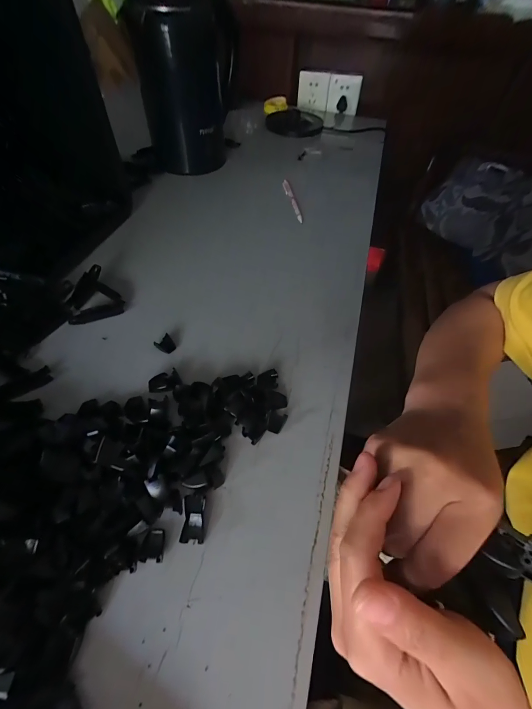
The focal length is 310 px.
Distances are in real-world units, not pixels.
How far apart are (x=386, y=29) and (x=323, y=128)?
9.37 inches

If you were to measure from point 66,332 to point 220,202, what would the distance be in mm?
495

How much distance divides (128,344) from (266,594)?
0.295m

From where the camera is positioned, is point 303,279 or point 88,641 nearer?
point 88,641

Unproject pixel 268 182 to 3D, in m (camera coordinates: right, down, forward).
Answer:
(0.006, -0.422, 0.764)

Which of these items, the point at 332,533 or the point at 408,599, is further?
the point at 332,533

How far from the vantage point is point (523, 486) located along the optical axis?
0.287 m

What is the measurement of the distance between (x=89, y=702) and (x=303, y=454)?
0.222 m

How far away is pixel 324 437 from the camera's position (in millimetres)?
317

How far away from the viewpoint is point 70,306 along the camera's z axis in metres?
0.402

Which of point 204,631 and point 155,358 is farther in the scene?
point 155,358

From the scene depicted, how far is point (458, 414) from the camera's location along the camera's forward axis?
8.12 inches

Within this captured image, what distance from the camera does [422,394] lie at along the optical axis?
0.750ft

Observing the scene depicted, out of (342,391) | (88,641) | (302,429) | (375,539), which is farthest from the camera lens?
(342,391)

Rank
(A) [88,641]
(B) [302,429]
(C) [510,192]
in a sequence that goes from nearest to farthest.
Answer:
(A) [88,641] < (B) [302,429] < (C) [510,192]

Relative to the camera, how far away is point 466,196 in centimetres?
85.2

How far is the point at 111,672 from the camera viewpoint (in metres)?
0.210

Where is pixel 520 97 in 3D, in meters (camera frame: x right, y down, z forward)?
(0.739, -0.747, 0.906)

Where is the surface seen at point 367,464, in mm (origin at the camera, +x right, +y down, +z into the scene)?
(56, 60, 171)

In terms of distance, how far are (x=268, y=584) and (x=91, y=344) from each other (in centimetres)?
31.4

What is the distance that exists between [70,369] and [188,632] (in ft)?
0.909

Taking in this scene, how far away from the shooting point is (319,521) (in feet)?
0.891

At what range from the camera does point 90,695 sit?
0.664 feet
